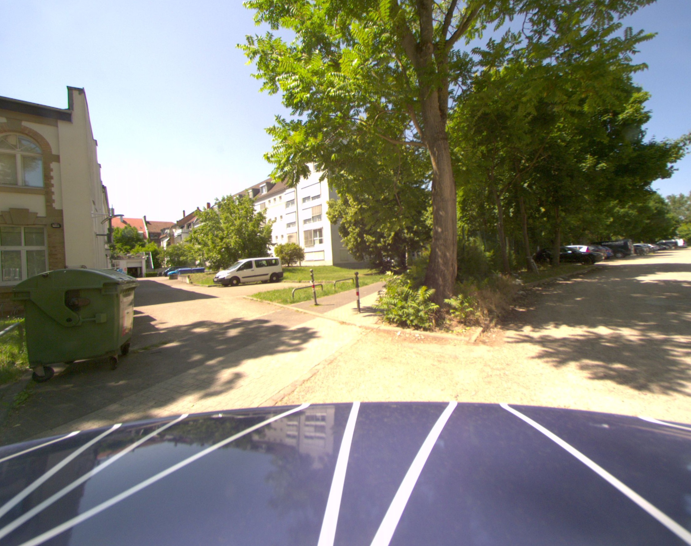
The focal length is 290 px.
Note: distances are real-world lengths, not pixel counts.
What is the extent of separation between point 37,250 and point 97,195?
6.06 meters

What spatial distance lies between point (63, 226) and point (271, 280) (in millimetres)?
11801

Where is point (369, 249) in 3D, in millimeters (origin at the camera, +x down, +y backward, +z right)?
(-1815, -21761, 1848)

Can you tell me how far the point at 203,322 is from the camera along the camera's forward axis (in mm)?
8081

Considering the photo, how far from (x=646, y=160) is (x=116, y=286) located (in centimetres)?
2064

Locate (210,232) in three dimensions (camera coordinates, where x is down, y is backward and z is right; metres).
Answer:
(-4.03, -28.82, -13.35)

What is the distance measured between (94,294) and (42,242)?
11.8 meters

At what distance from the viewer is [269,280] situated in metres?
21.6

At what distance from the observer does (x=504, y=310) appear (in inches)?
258

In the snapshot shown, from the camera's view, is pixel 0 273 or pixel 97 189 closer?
pixel 0 273

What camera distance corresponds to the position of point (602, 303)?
742 centimetres

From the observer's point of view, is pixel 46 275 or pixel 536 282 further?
pixel 46 275

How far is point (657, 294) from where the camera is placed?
8.11 metres

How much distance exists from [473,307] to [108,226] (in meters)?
17.1

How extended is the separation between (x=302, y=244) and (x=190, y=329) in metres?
35.2

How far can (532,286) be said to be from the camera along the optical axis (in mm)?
10220

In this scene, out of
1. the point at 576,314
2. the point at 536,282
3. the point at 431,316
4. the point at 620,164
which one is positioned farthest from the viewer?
the point at 620,164

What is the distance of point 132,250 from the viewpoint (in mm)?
69223

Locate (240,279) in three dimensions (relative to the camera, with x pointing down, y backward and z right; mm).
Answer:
(413, -20192, -7182)

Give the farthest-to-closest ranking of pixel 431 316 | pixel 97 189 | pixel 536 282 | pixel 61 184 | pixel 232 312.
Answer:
pixel 97 189
pixel 61 184
pixel 536 282
pixel 232 312
pixel 431 316

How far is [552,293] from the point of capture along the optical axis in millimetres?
9108

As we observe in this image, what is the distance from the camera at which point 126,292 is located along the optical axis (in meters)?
4.86

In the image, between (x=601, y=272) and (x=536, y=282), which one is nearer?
(x=536, y=282)
